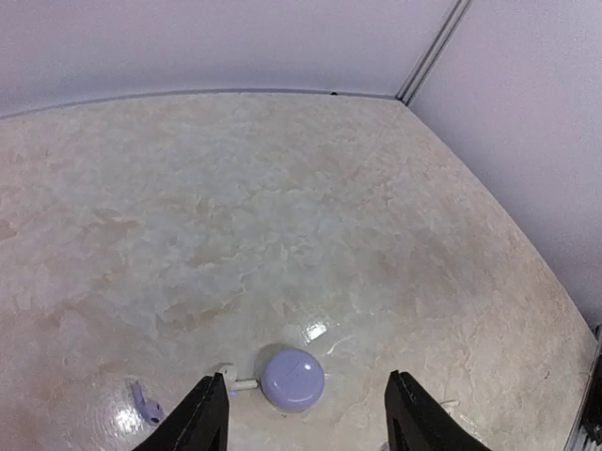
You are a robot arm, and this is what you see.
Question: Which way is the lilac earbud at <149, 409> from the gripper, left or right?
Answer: left

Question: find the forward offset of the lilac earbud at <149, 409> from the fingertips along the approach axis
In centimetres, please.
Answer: 4.9

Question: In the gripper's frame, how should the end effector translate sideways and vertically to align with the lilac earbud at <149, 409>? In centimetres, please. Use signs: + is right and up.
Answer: [-10.3, -10.4]

